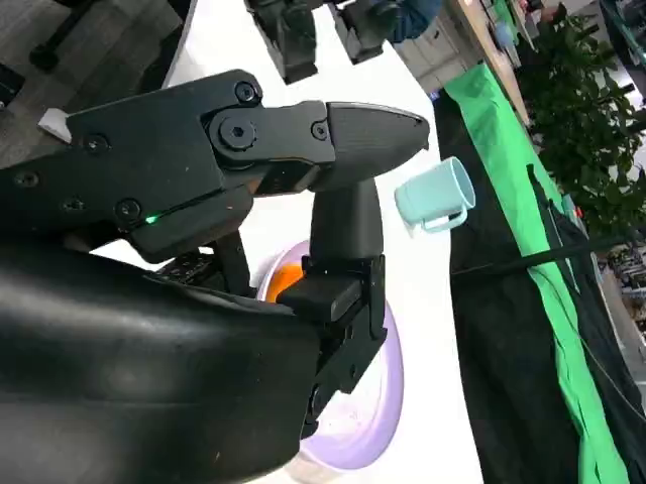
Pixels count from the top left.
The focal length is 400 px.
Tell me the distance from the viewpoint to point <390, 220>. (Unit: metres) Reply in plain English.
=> Point <390, 220> appears at a camera distance of 0.553 metres.
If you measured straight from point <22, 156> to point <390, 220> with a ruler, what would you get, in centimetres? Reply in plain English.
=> The distance of point <22, 156> from point <390, 220> is about 81.1 centimetres.
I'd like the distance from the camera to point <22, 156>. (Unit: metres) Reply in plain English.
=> In camera coordinates, point <22, 156> has a depth of 0.843 metres.
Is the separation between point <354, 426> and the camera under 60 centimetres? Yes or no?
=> yes
